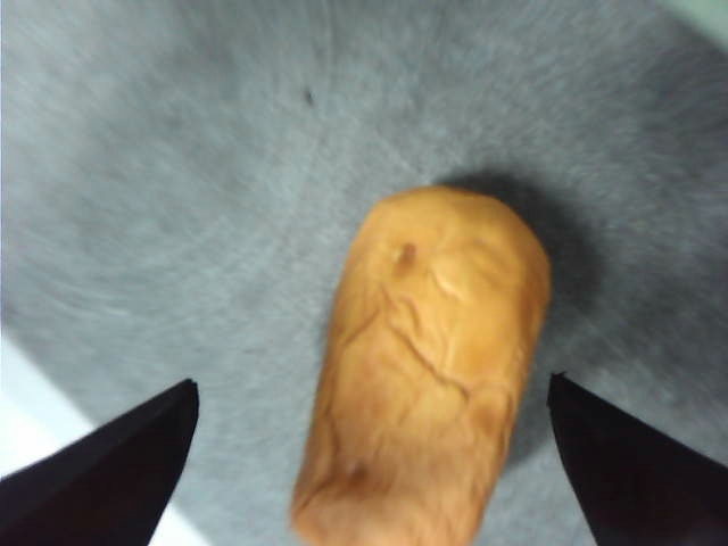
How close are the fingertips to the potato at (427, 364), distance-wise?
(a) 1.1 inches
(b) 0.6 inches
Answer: (a) 1.1 inches
